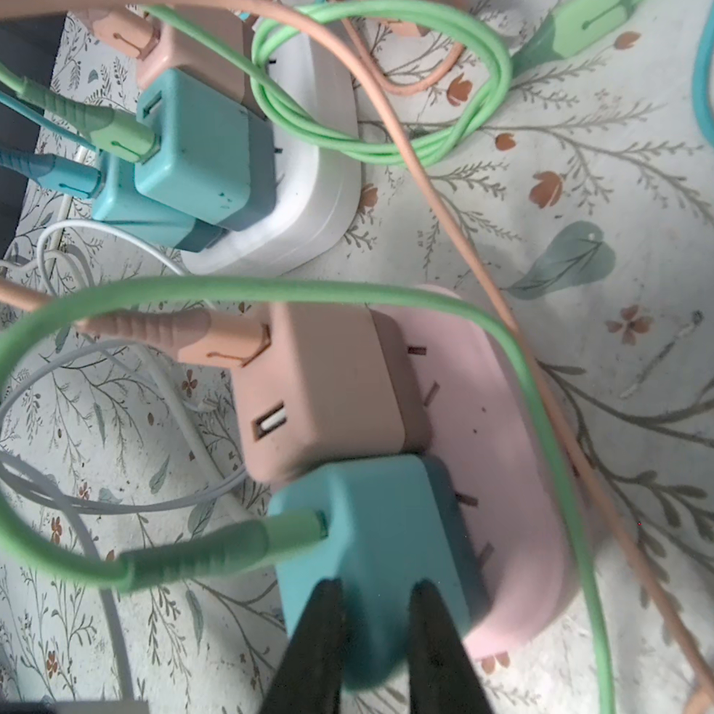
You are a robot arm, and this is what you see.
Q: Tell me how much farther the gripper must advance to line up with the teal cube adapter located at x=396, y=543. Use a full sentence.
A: The approach-axis offset between the TCP and the teal cube adapter located at x=396, y=543 is 0.9 centimeters.
